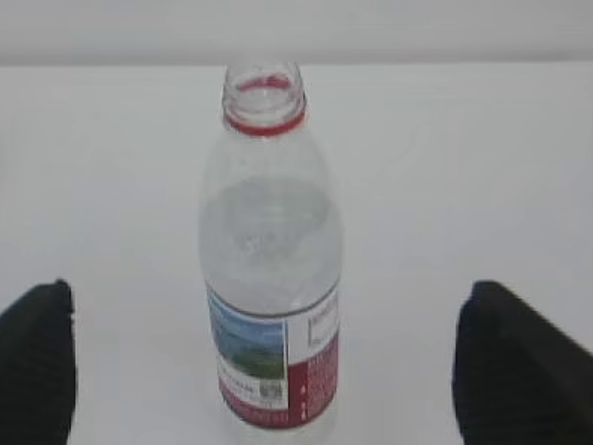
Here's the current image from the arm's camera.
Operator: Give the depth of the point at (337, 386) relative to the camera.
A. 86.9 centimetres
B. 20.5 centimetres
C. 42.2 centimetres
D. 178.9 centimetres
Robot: C
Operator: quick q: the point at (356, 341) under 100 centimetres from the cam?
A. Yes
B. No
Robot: A
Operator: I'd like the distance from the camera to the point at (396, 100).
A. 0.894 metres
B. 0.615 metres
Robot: B
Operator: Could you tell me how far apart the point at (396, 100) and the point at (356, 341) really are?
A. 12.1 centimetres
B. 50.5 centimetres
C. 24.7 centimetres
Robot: C
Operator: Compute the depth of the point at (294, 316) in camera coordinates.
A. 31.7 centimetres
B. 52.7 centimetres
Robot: A
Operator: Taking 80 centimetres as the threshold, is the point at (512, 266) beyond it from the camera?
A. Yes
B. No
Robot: B
